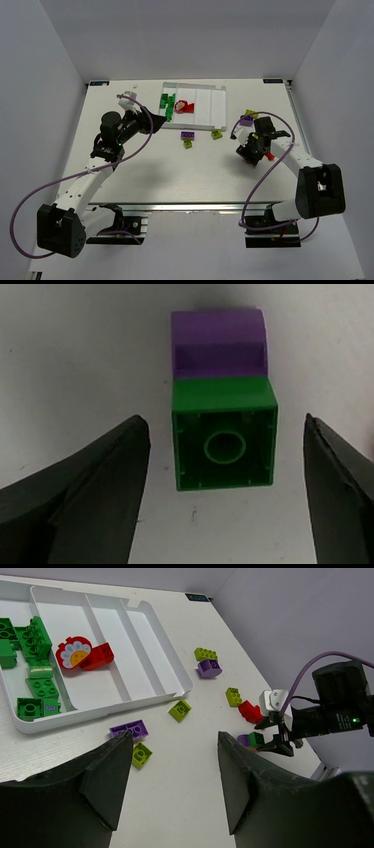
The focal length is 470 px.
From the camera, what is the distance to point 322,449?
0.369 feet

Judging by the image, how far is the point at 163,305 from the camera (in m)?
0.16

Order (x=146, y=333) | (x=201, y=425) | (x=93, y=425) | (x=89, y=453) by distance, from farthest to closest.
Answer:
(x=93, y=425) > (x=146, y=333) > (x=201, y=425) > (x=89, y=453)

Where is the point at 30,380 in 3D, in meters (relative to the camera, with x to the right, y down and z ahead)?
(-0.057, -0.017, 0.180)

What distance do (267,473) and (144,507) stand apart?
8.2 cm

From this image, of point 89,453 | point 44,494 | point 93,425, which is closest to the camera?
point 44,494

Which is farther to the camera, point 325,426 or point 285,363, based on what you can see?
point 285,363

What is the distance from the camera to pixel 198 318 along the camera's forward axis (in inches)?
6.20

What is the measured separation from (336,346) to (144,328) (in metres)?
0.07

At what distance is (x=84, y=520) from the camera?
0.10 m

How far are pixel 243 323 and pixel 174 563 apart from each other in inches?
5.37

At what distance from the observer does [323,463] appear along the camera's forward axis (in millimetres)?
107

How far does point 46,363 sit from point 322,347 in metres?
0.10

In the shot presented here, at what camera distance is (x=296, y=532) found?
231mm

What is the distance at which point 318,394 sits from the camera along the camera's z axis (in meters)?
0.19

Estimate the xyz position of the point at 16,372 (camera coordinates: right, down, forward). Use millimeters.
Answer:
(-62, -19, 178)

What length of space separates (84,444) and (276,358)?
0.08 m

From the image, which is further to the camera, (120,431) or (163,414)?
(163,414)

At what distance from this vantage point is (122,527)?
0.409ft

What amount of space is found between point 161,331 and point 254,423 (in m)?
0.05

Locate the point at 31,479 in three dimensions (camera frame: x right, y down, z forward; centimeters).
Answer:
(-3.0, 1.1, 9.8)

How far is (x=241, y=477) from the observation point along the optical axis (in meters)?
0.15

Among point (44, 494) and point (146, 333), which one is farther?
point (146, 333)
